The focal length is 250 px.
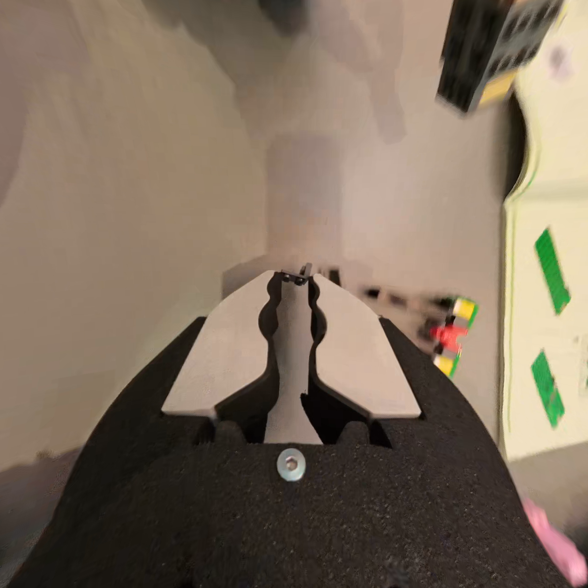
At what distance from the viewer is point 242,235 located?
156mm

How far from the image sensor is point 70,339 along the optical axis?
0.480ft

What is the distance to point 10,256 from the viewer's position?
13.8 centimetres

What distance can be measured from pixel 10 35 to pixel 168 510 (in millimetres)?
231

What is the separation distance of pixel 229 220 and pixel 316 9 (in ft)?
0.46

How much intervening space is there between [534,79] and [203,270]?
0.838 ft

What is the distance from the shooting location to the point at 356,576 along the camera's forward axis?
0.121 ft

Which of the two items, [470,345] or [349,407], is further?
[470,345]

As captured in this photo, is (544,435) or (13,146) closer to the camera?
(13,146)

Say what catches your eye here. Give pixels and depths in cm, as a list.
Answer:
- partly built model (451, 334): 16.6 cm
- tiny black plate (294, 279): 14.1 cm

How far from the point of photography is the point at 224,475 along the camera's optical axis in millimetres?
48

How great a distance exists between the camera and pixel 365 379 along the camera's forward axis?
2.80 inches

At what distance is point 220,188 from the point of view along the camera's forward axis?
0.15m

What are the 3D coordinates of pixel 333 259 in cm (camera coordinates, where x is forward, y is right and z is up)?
(16.6, 2.7, 2.3)

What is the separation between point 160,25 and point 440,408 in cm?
22.7

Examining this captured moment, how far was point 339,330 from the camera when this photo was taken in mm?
88

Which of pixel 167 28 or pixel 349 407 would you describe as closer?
pixel 349 407

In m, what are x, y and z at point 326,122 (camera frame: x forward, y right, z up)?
(0.157, 0.021, 0.109)
